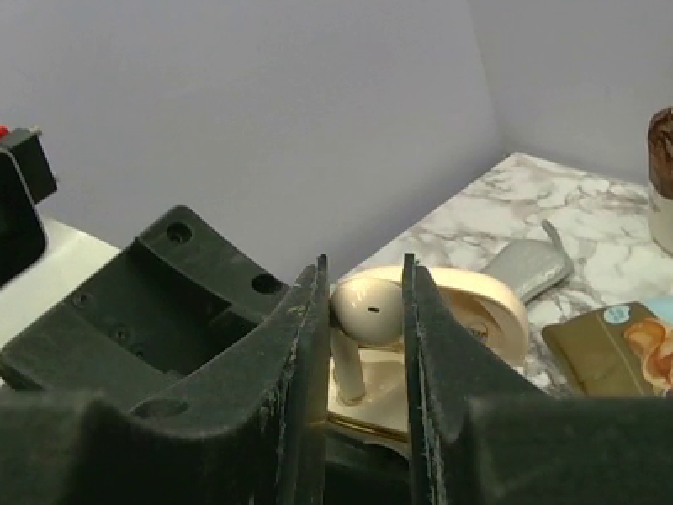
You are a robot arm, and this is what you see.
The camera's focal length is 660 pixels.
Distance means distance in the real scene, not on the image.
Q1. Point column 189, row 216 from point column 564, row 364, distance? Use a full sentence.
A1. The distance separating point column 189, row 216 and point column 564, row 364 is roughly 49.5 cm.

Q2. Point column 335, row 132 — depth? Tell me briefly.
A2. The depth of point column 335, row 132 is 86.4 cm.

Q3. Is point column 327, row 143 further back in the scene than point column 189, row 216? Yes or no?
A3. yes

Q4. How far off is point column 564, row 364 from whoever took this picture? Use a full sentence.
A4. As far as I can tell, point column 564, row 364 is 62.0 cm from the camera.

